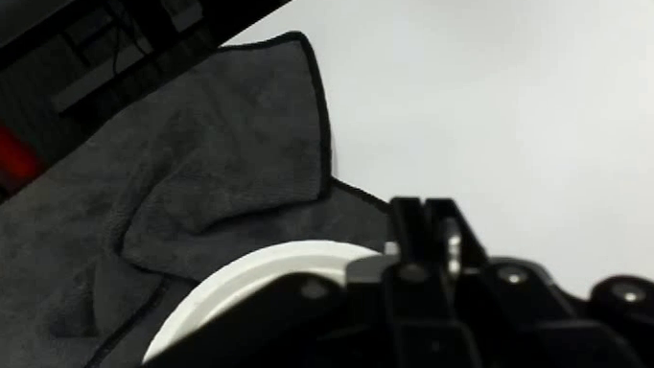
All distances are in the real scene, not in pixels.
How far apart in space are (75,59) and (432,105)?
152.2 centimetres

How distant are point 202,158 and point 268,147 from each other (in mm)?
42

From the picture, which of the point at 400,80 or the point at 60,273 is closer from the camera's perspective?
the point at 60,273

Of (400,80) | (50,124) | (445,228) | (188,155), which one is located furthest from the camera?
(50,124)

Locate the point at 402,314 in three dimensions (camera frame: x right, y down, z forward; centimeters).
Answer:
(1.2, 2.0, 11.2)

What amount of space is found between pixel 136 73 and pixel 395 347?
1662 mm

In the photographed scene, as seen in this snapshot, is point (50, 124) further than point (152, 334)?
Yes

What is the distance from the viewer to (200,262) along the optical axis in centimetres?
38.0

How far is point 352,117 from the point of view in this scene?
0.451 meters

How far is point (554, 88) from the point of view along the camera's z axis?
1.405 ft

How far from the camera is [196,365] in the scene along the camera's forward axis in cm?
10.0

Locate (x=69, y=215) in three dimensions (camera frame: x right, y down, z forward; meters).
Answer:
(-0.169, 0.020, 0.454)

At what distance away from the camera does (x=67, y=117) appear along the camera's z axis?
165.1 cm

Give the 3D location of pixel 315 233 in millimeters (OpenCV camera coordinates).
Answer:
(-7, 28, 403)

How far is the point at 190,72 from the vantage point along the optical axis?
0.497 meters

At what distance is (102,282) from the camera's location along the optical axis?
1.257 feet

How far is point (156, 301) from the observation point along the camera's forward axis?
1.247 ft

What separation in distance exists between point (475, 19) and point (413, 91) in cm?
7.0

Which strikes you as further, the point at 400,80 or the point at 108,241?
the point at 400,80

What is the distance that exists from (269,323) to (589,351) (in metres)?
0.046

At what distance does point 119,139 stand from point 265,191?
13.9 cm

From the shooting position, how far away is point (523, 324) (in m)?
0.111

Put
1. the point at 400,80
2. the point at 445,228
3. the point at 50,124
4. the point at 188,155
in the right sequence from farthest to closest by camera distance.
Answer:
the point at 50,124 > the point at 400,80 > the point at 188,155 > the point at 445,228
